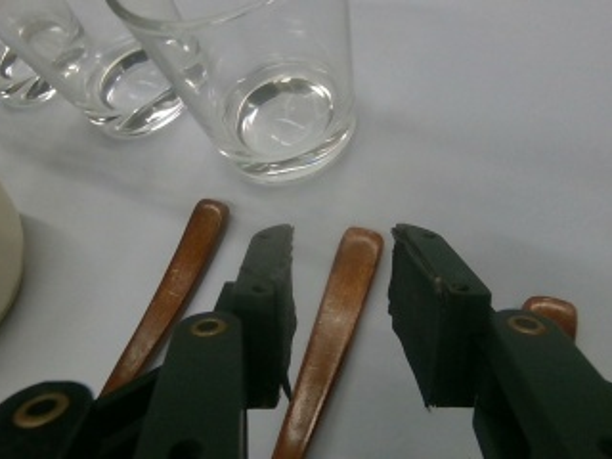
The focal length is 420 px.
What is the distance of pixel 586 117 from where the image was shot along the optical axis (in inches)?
6.53

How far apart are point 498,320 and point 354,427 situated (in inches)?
3.20

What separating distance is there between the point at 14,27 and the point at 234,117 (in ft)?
0.297

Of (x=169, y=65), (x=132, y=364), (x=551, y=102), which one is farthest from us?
(x=551, y=102)

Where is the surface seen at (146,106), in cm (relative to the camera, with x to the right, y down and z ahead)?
(-7.6, -5.9, 19.7)

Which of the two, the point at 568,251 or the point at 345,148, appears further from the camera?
the point at 345,148

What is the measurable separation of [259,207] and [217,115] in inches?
1.90

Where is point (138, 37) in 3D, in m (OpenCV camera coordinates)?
(-0.048, -0.056, 0.120)

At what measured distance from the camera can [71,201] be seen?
0.202 metres

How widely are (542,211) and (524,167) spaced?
2.0 centimetres

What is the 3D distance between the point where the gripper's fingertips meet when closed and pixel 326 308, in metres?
0.042

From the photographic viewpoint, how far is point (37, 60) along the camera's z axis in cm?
16.6

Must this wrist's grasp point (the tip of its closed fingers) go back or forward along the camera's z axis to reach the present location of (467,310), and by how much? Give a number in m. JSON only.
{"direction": "back", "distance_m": 0.041}

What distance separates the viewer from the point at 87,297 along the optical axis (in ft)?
0.576

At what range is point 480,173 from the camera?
0.539ft

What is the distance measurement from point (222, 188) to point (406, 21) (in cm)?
12.5

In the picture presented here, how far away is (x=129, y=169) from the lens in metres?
0.203

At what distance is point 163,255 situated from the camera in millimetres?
177

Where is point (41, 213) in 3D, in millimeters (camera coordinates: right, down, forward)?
(-130, -8, 202)

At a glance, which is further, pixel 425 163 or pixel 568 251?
pixel 425 163

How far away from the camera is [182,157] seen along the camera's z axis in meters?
0.199

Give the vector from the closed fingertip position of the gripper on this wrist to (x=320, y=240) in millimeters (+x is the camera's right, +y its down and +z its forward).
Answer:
(-3, -3, 53)

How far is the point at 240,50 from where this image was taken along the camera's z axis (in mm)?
112

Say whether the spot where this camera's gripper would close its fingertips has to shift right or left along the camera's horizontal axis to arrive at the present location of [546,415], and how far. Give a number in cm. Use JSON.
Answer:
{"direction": "right", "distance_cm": 2.0}

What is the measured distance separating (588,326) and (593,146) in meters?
0.072

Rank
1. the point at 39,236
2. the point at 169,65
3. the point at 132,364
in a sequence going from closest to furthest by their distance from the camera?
the point at 169,65, the point at 132,364, the point at 39,236

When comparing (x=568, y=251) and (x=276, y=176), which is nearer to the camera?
(x=568, y=251)
